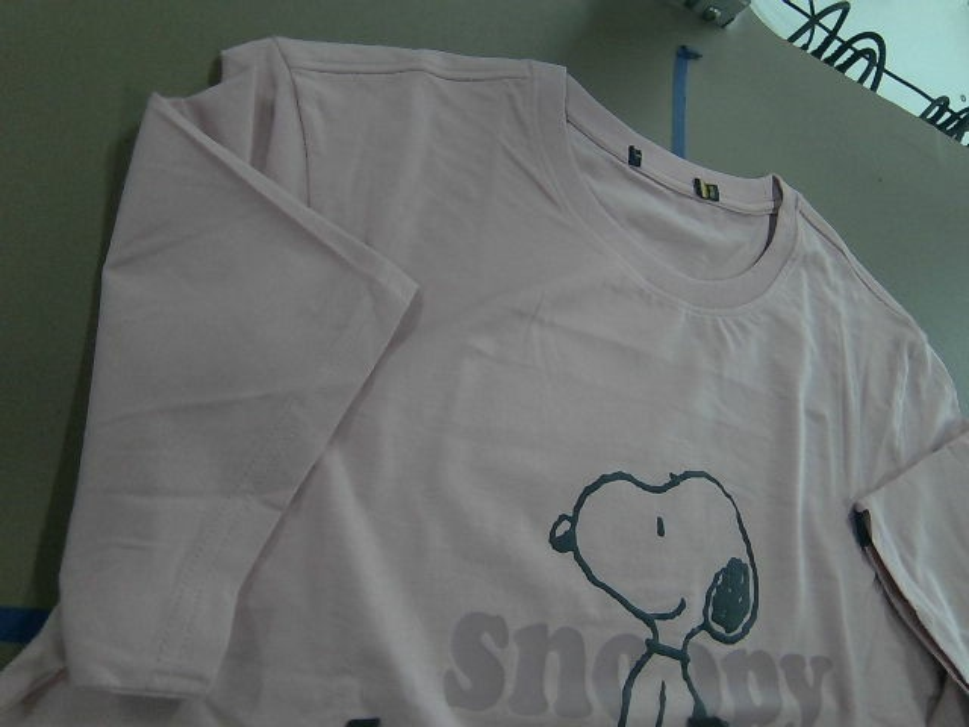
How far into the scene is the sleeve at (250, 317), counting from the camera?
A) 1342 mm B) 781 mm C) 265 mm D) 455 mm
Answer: C)
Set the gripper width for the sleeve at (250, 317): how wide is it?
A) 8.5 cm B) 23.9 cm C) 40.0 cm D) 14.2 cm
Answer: A)
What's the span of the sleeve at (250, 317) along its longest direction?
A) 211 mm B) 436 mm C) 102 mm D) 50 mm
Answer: A)
